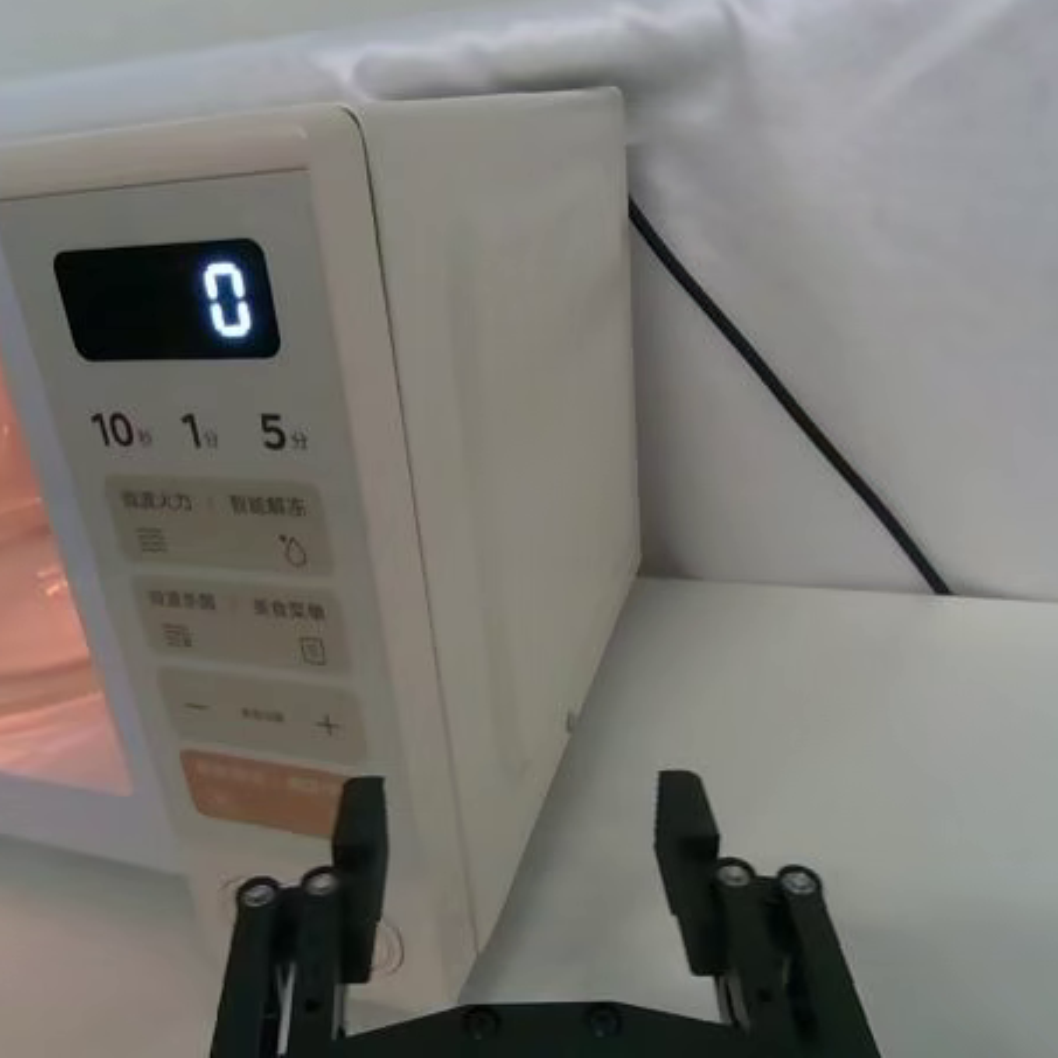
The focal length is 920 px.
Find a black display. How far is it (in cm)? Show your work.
Location: (169, 302)
Edges: (163, 243), (170, 359)
Apparent size = sqrt((170 - 163)**2 + (359 - 243)**2) = 116 px
True size ~ 2.4 cm
Depth = focal length * true size / apparent size = 920 * 2.4 / 116 = 19.0 cm
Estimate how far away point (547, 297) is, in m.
0.302
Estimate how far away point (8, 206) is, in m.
0.193
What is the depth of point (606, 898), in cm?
31.2
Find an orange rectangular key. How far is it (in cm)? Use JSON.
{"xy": [262, 785], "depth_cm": 24.1}
